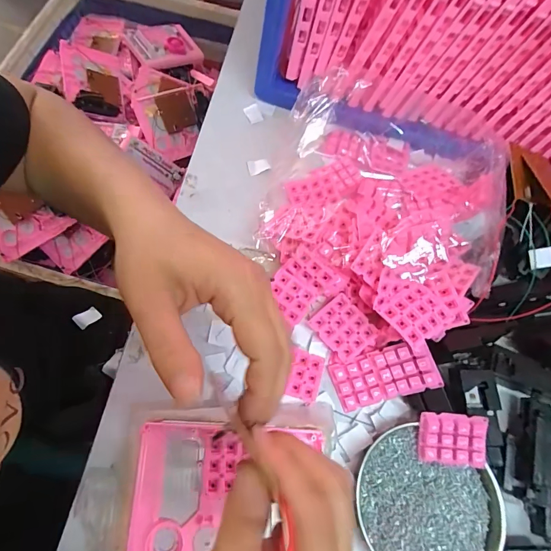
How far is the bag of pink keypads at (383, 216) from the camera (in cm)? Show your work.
Edges: (343, 72), (343, 360)
Physical size ≈ 33.2 cm
Apparent size = 360 - 72 = 288 px
Focal length ≈ 360 px
Distance from the camera = focal length × physical size / apparent size = 360 × 33.2 / 288 = 41.5 cm
